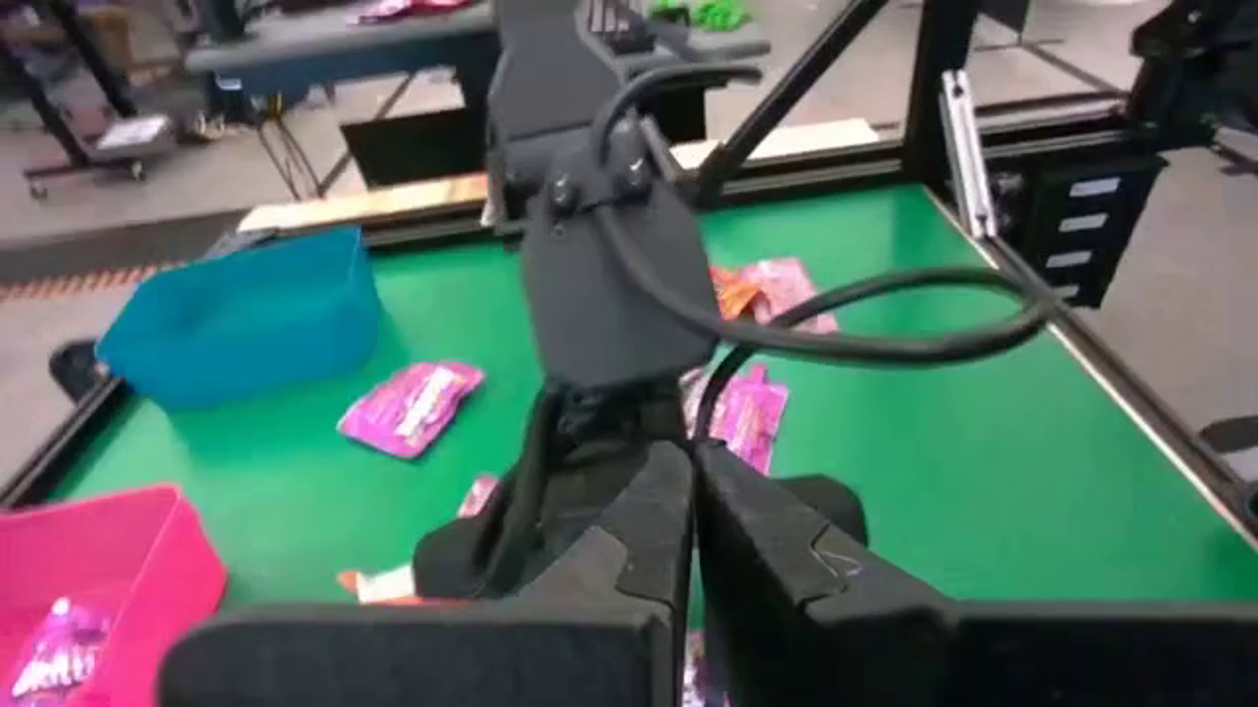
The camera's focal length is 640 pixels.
How much jaw opening does the pale pink packet at pixel 400,415 require in cm?
Answer: 8.3 cm
Next, the distance between the pink bin at pixel 111,550 and the pale pink packet at pixel 400,415. Give it in cm.
Answer: 17.3 cm
Need depth of the pink bin from the camera. Give it in cm.
Answer: 35.6 cm
Give the depth of the pale pink packet at pixel 400,415 relative to the camera. Give it in cm.
Answer: 44.4 cm
